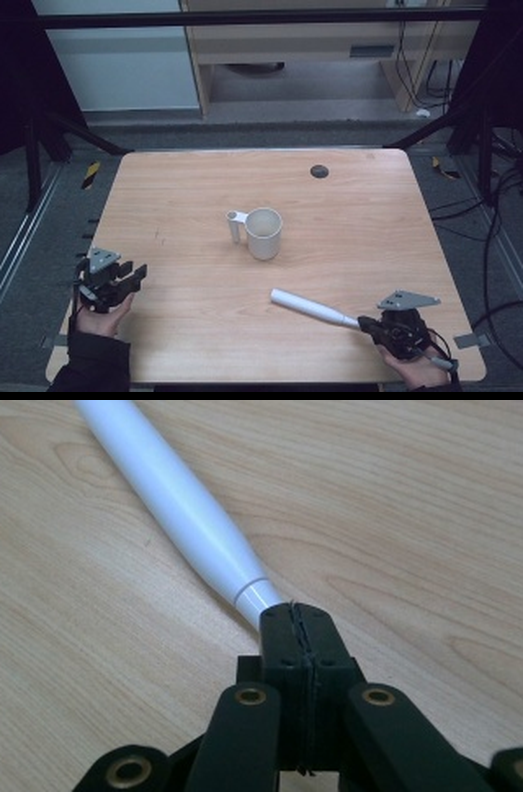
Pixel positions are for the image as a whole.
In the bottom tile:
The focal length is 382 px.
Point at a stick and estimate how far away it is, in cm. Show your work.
Position in the image: (170, 488)
Edges: (158, 520), (203, 487)
Span in pixels = √((203 - 158)² + (520 - 487)²) = 56 px
Physical span ≈ 2.3 cm
Distance = focal length · physical span / span in pixels = 382 · 2.3 / 56 = 15.7 cm
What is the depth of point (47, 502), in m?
0.189
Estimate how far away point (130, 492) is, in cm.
18.5
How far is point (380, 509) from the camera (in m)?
0.163
